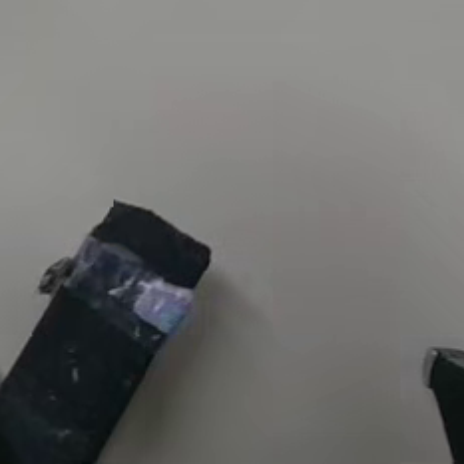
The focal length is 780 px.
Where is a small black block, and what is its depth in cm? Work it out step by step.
Position in the image: (90, 357)
Endpoints: (32, 332), (135, 393)
Span in the image = sqrt((135 - 32)**2 + (393 - 332)**2) = 120 px
True span ~ 1.4 cm
Depth = focal length * true span / span in the image = 780 * 1.4 / 120 = 9.1 cm
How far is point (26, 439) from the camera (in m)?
0.090
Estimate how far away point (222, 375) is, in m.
0.104
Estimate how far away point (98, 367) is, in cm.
9.0
